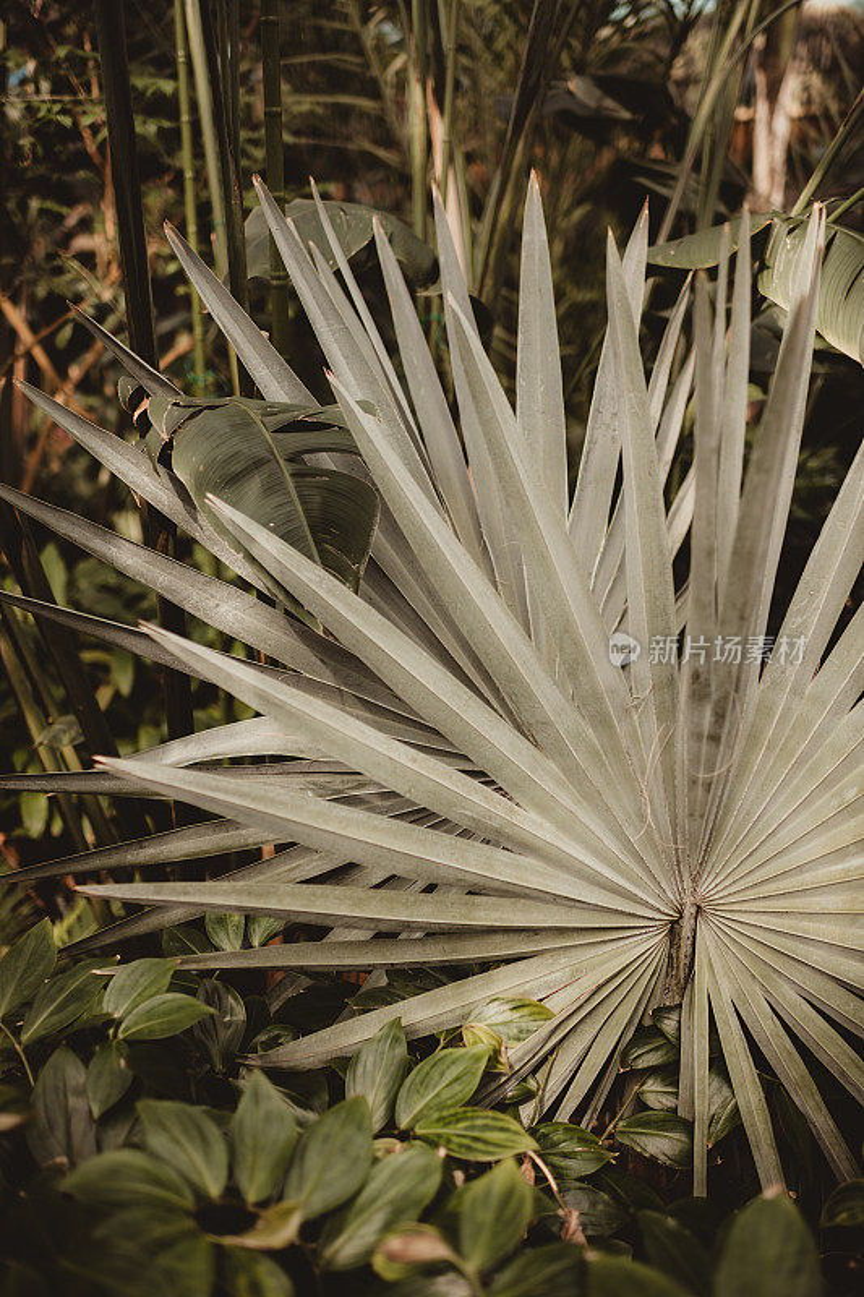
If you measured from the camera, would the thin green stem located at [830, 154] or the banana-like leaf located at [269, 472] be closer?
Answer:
The banana-like leaf.
